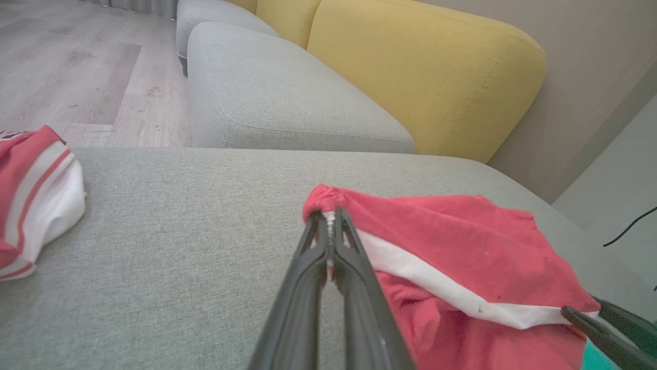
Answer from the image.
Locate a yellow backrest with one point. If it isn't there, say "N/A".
(426, 72)
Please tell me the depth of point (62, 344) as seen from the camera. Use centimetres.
12.4
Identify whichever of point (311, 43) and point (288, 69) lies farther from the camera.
point (311, 43)
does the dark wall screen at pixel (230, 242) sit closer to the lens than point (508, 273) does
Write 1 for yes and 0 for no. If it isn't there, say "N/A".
N/A
